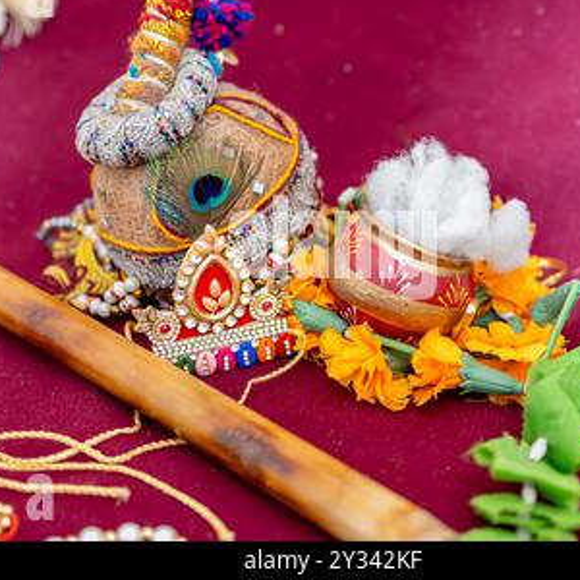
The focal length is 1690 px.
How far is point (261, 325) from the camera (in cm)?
82.1
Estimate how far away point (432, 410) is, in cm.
78.9
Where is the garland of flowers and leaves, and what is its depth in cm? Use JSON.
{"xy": [435, 354], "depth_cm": 77.4}
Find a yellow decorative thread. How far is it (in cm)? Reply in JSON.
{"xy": [62, 464], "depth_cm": 75.3}
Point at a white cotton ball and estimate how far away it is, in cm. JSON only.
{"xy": [447, 205], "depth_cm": 77.4}
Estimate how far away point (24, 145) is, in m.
0.97
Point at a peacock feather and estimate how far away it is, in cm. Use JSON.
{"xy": [200, 186], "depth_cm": 81.3}
